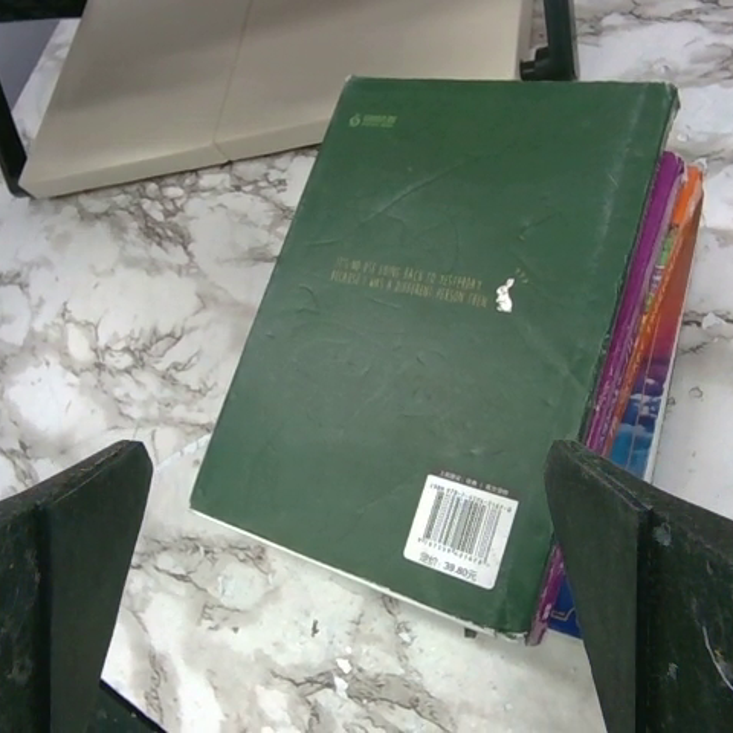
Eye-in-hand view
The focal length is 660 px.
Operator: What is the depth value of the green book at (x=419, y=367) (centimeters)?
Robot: I'd estimate 26.0 centimeters.
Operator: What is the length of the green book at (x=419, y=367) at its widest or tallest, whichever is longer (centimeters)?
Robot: Around 21.4 centimeters, longest side.
